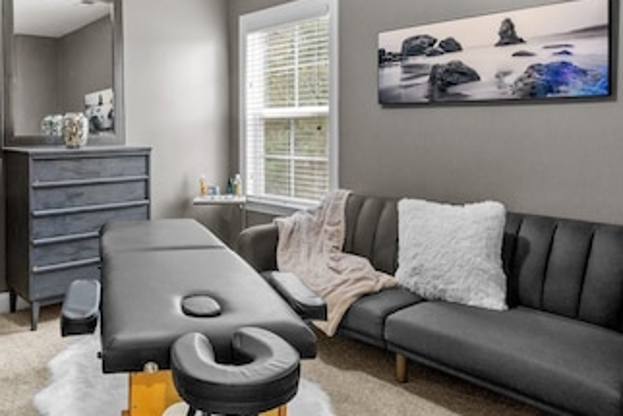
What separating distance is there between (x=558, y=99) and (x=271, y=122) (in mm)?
2158

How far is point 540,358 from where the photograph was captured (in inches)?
93.0

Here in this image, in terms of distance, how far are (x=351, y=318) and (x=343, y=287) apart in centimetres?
19

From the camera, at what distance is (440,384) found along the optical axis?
9.72 ft

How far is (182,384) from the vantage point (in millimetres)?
1206

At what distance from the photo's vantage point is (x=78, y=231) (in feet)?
11.3

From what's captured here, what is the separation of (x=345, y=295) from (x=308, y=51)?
6.60ft

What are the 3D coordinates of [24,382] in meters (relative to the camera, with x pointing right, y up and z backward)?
(-1.42, -0.86, -2.63)

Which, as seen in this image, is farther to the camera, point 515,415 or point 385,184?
point 385,184

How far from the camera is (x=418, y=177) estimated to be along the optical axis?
3600 millimetres

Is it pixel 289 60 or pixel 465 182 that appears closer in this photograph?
pixel 465 182

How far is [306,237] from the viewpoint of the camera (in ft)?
11.5

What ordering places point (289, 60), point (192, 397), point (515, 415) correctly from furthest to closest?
point (289, 60) > point (515, 415) > point (192, 397)

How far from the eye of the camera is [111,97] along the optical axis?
392cm

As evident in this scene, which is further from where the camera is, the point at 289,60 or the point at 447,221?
the point at 289,60

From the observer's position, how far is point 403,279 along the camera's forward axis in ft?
10.1

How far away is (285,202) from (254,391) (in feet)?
10.8

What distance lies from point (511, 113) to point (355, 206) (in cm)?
102

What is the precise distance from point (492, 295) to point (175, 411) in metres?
1.55

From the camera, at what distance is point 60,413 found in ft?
7.72

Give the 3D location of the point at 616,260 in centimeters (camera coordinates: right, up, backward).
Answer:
(128, -21, -274)

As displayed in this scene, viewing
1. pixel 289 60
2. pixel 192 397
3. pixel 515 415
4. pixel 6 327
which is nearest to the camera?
pixel 192 397

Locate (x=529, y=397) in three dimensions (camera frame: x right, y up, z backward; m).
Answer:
(0.79, -0.70, -2.39)
